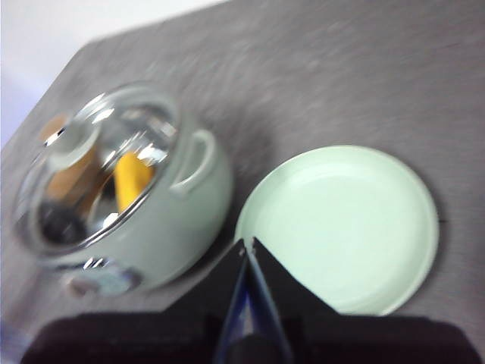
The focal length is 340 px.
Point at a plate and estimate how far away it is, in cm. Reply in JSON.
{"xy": [344, 214], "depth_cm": 36.6}
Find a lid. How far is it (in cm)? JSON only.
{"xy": [98, 164], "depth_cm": 48.0}
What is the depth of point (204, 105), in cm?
59.8
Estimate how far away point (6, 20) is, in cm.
98.9
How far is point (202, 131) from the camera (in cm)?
38.4
